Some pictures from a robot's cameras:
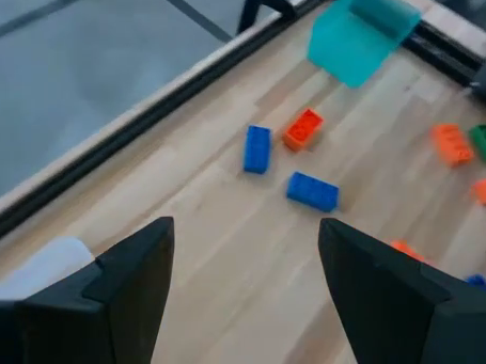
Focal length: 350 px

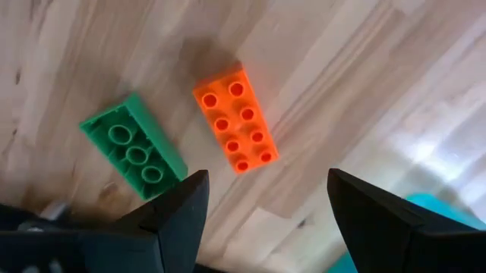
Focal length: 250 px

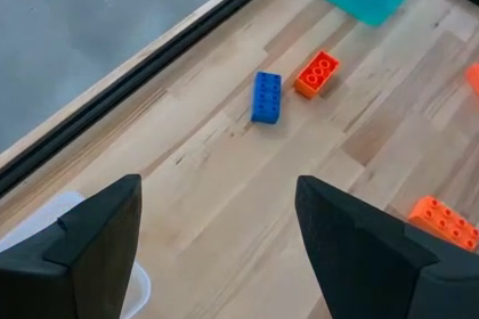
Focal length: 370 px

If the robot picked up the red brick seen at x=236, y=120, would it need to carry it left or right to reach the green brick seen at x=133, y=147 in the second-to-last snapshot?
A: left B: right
A: left

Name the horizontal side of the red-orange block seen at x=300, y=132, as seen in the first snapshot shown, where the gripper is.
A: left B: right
A: left

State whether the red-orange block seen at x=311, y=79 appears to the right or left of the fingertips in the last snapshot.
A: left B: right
B: right

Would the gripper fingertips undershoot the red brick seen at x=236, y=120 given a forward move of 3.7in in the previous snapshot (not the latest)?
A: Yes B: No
B: No

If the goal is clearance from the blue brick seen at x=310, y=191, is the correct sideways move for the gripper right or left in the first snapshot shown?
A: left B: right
A: left

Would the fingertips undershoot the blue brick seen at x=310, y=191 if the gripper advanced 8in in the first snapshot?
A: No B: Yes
B: Yes

